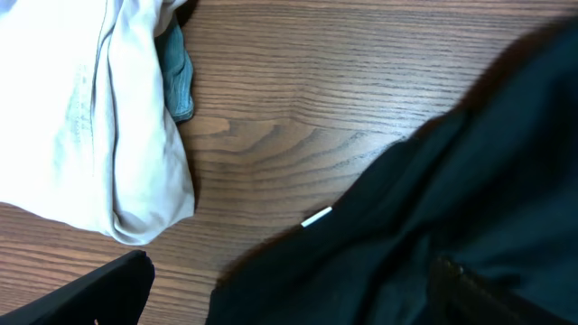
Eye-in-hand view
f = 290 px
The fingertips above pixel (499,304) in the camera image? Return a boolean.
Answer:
True
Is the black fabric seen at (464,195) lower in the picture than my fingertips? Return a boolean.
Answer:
False
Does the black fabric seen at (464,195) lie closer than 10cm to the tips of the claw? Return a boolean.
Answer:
False
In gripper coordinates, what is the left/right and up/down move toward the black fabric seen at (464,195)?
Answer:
Right 12.6cm; down 4.1cm
